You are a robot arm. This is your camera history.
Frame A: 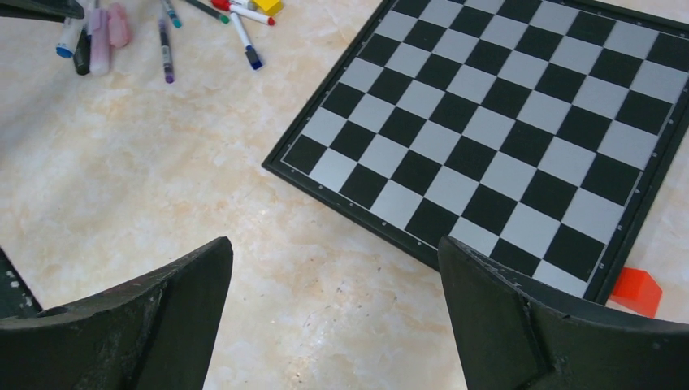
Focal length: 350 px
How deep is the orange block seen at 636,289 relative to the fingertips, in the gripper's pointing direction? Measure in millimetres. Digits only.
33
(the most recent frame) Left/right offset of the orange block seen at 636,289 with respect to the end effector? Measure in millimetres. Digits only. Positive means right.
221
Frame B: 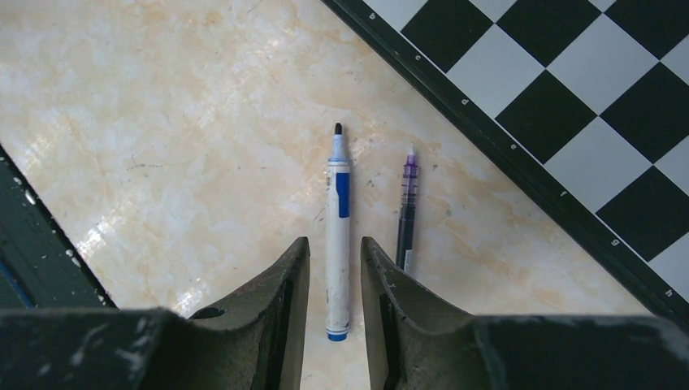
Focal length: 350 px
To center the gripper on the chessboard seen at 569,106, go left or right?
right
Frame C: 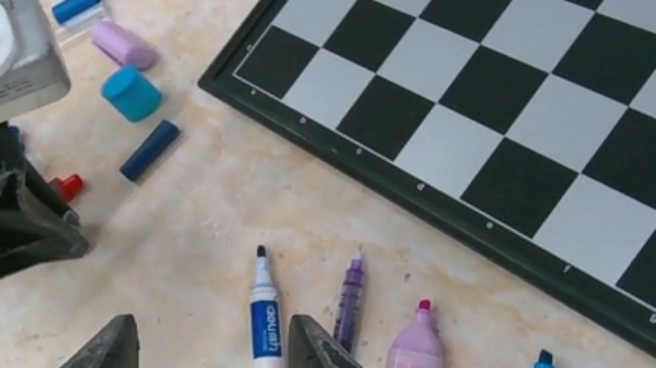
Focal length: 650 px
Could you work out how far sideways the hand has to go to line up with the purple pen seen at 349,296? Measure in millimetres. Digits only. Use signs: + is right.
60
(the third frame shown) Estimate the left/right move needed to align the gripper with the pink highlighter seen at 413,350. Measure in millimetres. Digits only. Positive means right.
84
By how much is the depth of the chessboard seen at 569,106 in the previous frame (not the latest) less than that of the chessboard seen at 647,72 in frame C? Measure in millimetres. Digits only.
96
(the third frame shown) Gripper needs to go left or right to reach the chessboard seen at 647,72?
right
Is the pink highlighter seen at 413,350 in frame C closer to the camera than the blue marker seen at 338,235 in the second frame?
no
